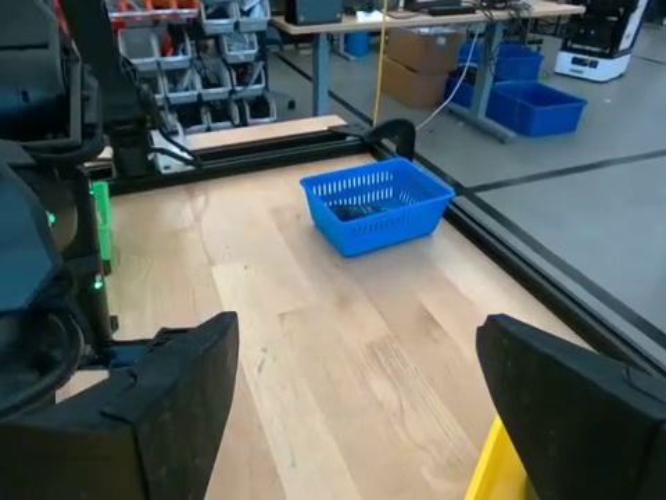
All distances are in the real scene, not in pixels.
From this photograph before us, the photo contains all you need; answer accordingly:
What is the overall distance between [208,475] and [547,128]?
3.437 m

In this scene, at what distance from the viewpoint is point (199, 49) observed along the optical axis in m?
2.110

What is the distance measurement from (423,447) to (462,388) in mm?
67

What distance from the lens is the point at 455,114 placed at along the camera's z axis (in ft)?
11.088

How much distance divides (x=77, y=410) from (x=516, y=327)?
0.082m

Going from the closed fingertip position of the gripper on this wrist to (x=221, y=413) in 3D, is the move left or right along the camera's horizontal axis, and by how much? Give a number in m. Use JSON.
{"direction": "left", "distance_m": 0.029}

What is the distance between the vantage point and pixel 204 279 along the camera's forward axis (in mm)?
479

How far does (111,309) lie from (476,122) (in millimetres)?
3182

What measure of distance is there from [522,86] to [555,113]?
1.182 ft

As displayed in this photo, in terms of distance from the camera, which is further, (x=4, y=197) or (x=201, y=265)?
(x=201, y=265)

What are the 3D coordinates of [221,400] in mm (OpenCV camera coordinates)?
(-23, 31, 91)

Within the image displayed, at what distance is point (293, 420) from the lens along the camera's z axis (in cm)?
34.5

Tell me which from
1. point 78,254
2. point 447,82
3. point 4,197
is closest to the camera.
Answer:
point 4,197

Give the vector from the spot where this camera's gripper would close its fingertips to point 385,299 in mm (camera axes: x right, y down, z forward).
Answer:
(47, 31, 353)

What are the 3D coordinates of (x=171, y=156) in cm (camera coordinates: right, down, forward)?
(-23.8, -13.7, 65.1)

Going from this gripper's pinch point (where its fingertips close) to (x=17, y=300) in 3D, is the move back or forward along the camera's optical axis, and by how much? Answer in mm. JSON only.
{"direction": "forward", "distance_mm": 76}

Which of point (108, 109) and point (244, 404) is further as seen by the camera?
point (108, 109)

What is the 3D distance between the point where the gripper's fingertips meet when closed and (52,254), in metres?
0.152

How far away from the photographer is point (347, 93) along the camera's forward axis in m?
3.563

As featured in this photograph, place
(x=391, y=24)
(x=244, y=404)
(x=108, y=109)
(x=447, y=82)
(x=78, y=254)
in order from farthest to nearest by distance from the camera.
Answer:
(x=447, y=82)
(x=391, y=24)
(x=108, y=109)
(x=244, y=404)
(x=78, y=254)

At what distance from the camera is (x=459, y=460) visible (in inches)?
12.77

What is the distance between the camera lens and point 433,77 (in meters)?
3.359

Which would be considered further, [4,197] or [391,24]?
[391,24]

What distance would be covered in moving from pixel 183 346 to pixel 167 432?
20 mm

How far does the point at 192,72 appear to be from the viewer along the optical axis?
2106 millimetres

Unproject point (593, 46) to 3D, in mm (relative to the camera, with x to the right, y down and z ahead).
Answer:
(2215, -1735, 3924)

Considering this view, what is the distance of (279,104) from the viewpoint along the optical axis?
3.058 meters
